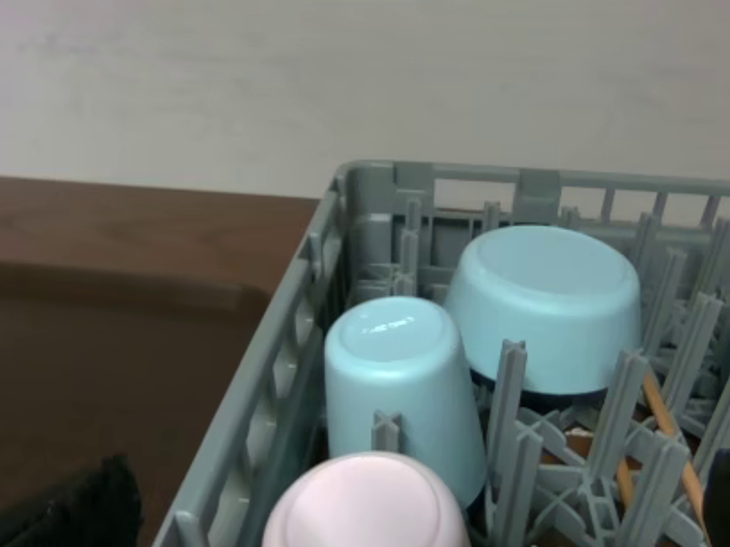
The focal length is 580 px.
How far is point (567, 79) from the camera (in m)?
0.543
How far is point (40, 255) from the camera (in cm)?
49.4
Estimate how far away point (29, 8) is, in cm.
55.9
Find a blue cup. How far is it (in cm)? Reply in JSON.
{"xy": [397, 359], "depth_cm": 22.4}
